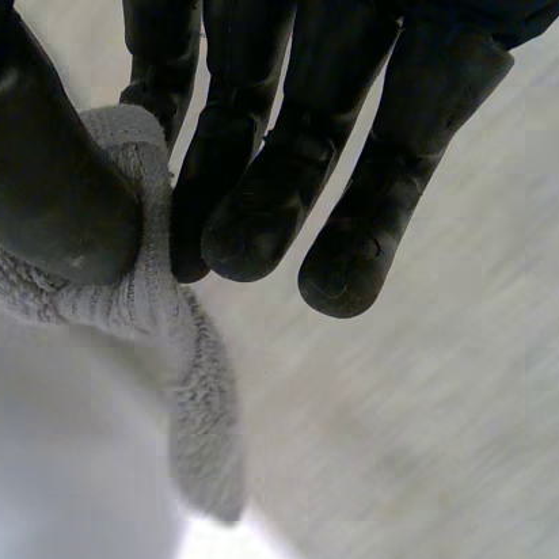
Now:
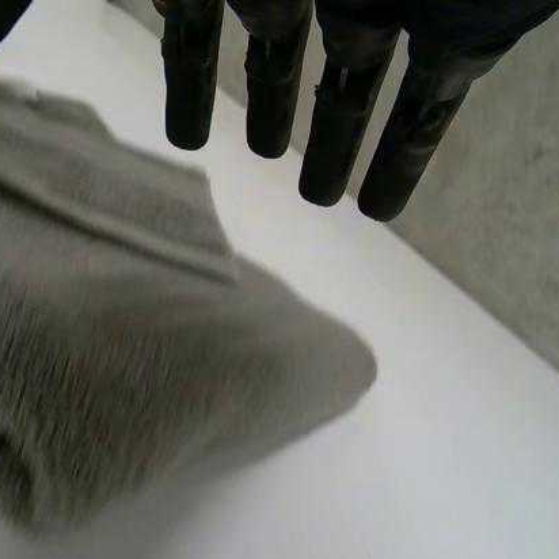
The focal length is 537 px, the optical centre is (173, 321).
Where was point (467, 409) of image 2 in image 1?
[78, 520]
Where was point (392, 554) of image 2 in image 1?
out of view
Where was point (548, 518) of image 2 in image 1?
out of view
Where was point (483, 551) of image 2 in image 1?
out of view
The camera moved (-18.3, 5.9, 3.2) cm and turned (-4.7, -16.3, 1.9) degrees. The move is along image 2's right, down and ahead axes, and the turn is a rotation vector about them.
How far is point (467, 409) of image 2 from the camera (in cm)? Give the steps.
Match in image 1: (78, 520)
Lens distortion: small
Corrected for the turn = (78, 520) rotated by (4.7, 16.3, -1.9) degrees = (238, 470)
Shift in x = 238 - 467 = -229 px
Pixels from centre = 238 - 173 = 65 px
Depth = (focal length · move right - pixels from centre · move ahead) / shift = (537 · (-18.3) - 65 · 3.2) / (-229) = (-9827.1 - 208) / (-229) = -10035.1 / (-229) = 43.8 cm
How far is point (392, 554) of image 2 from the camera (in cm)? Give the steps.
Match in image 1: out of view, so can't triangulate
Estimated depth ≈ 31.6 cm
